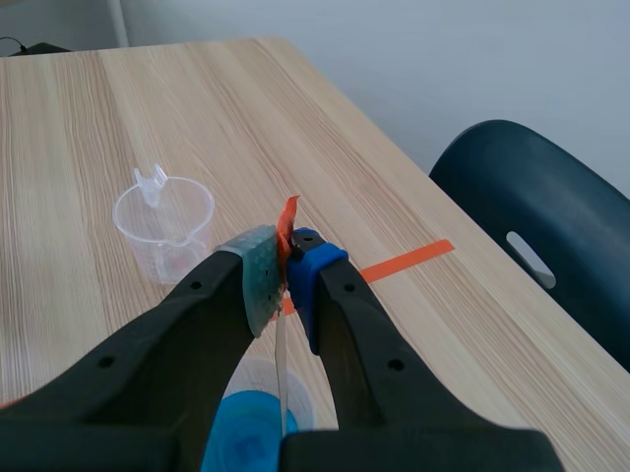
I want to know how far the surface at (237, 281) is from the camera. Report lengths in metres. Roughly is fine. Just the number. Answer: 0.10
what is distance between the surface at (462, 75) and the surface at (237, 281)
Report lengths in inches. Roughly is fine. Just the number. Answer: 40
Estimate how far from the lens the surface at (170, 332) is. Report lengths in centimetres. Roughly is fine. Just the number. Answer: 7
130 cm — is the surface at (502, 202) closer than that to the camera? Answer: yes
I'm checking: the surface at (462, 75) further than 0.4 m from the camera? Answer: yes
